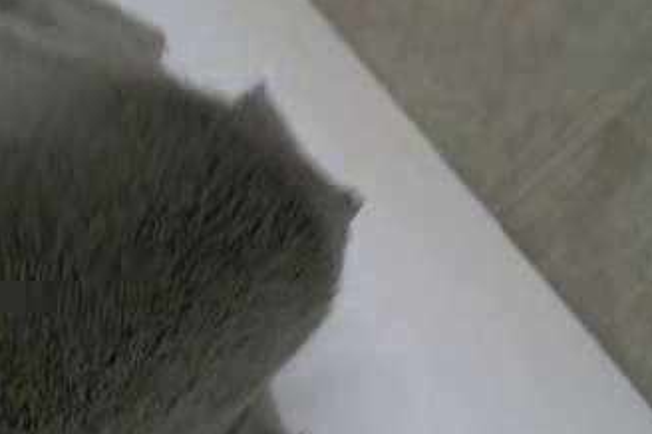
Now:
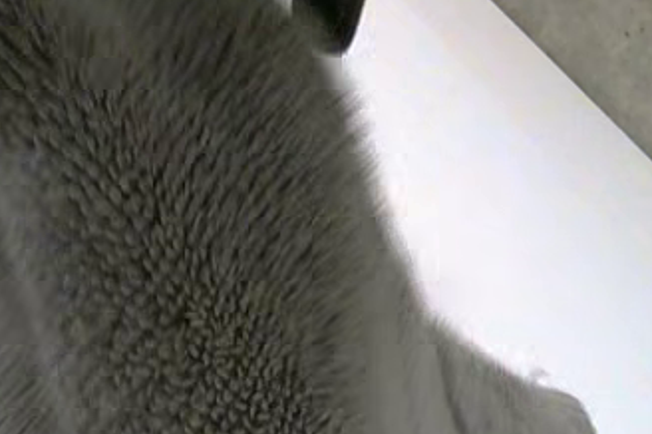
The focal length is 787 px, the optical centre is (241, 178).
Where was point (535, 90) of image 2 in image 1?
[541, 340]
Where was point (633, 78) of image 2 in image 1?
[646, 327]
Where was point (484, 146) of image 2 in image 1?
out of view
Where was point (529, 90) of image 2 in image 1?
[535, 341]
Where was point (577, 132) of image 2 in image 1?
[587, 395]
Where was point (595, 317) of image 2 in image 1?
out of view
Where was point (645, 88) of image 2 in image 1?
out of view
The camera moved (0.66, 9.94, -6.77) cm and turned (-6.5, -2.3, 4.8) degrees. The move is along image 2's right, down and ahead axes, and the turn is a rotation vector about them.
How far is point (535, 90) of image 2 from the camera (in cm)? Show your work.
Same point in image 1: (541, 340)
Lens distortion: small
Corrected for the turn = (541, 340) rotated by (6.5, 2.3, -4.8) degrees = (582, 224)
Disparity in y = 224 - 90 = 134 px
Pixels from centre = 224 - 178 = 46 px
Depth = (focal length * move down - pixels from centre * move ahead) / disparity = (787 * 9.94 - 46 * (-6.77)) / 134 = (7822.78 - (-311.42)) / 134 = 8134.2 / 134 = 60.7 cm
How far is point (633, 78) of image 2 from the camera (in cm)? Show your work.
Same point in image 1: (646, 327)
Lens distortion: small
Corrected for the turn = (646, 327) rotated by (6.5, 2.3, -4.8) degrees = (689, 203)
Disparity in y = 203 - 78 = 125 px
Pixels from centre = 203 - 178 = 25 px
Depth = (focal length * move down - pixels from centre * move ahead) / disparity = (787 * 9.94 - 25 * (-6.77)) / 125 = (7822.78 - (-169.25)) / 125 = 7992.03 / 125 = 63.9 cm
